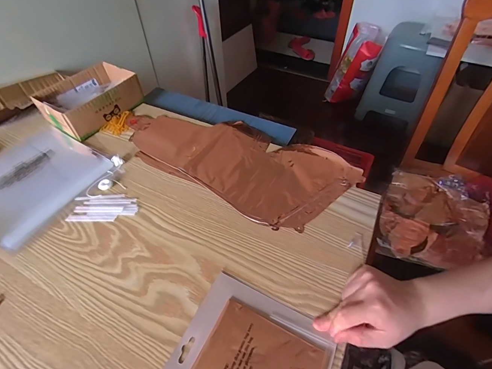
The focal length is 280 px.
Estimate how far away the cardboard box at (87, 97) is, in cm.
63.4
